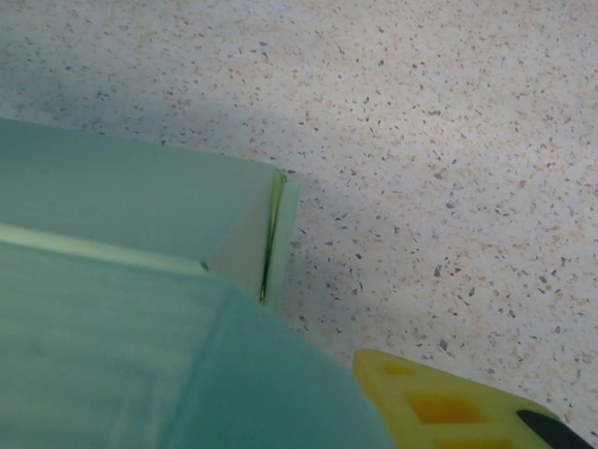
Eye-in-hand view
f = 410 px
pixel 446,103 z distance from camera (mm):
231
measured depth of pixel 132,26 (mm):
238
pixel 422,276 camera range (mm):
175
